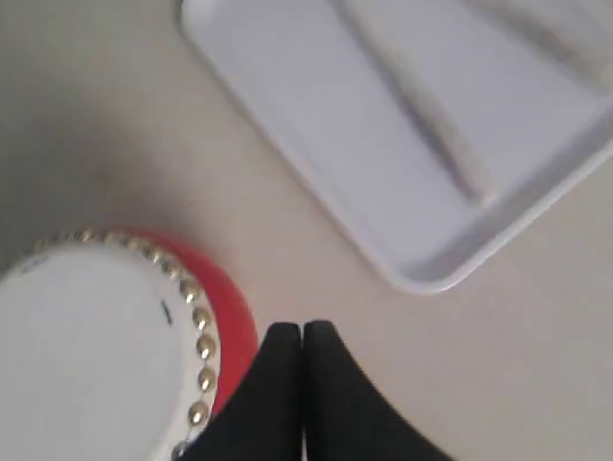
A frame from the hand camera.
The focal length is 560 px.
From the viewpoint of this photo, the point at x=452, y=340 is 13 inches away.
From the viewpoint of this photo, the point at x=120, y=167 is 15 inches away.
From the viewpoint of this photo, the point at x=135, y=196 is 14 inches away.
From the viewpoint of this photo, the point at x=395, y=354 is 13 inches away.
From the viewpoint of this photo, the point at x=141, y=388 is 9 inches away.
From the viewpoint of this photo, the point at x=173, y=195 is 14 inches away.
